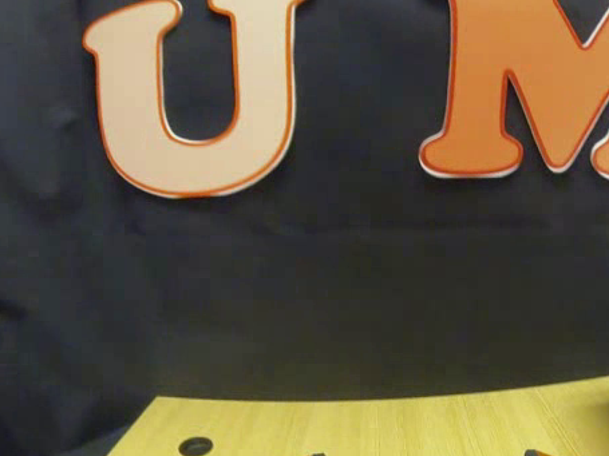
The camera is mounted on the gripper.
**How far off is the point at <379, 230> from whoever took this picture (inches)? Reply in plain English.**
The estimated depth of the point at <379, 230> from the camera is 18.9 in.

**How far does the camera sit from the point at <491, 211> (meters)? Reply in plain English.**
The distance between the lens and the point at <491, 211> is 0.449 m.

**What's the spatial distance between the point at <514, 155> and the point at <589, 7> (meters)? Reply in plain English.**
The Euclidean distance from the point at <514, 155> to the point at <589, 7> measures 0.230 m.

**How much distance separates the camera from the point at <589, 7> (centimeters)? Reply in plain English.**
The point at <589, 7> has a depth from the camera of 34.7 cm.

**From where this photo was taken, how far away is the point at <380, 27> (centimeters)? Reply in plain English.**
The z-distance from the camera to the point at <380, 27> is 40.7 cm.

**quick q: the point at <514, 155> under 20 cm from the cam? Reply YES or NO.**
NO.

